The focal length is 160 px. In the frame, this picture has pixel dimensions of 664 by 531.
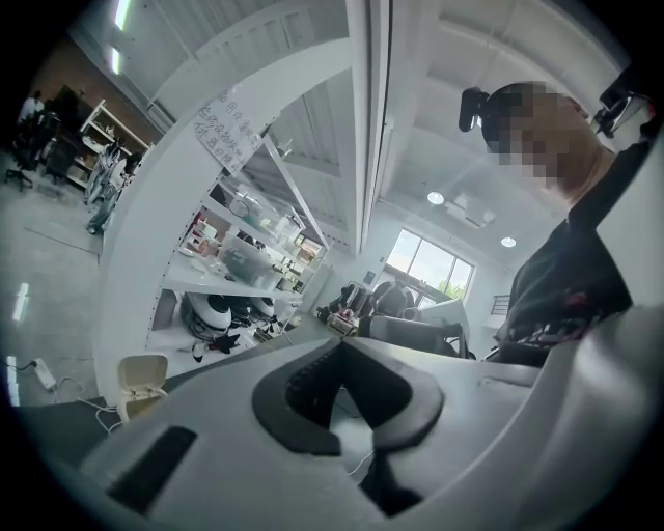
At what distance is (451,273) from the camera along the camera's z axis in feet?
14.86

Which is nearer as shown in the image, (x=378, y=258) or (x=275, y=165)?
(x=275, y=165)

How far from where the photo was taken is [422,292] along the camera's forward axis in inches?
178.78

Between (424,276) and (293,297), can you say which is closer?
(293,297)

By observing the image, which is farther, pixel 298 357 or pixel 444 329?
pixel 444 329

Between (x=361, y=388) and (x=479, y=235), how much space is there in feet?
20.12

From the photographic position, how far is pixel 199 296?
871mm

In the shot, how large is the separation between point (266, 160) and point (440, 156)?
3807mm

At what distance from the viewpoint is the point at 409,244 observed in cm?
484.4

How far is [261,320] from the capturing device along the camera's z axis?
4.710 ft

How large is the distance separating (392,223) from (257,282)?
463.6cm

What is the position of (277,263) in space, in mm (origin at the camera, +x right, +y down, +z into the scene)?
(-487, -1, 1273)

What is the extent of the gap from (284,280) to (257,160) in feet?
3.87

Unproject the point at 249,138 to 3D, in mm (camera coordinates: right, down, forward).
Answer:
(-338, -497, 474)

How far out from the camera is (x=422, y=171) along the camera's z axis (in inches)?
132.79

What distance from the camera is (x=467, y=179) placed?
2.78 metres

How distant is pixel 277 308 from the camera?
1767 mm
